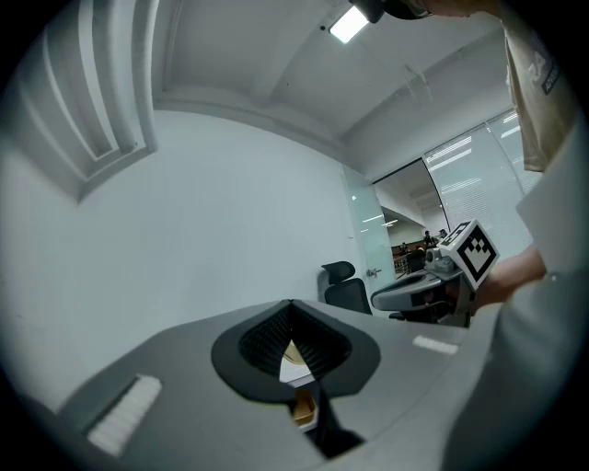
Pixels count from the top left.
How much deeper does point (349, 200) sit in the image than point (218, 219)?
0.800 meters
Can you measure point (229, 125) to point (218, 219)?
0.933 meters
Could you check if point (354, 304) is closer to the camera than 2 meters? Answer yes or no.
yes
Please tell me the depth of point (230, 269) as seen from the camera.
0.779 meters
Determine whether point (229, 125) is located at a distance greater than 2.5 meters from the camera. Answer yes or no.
no
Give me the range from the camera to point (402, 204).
3.610 meters
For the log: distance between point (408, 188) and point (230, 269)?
5.865 meters
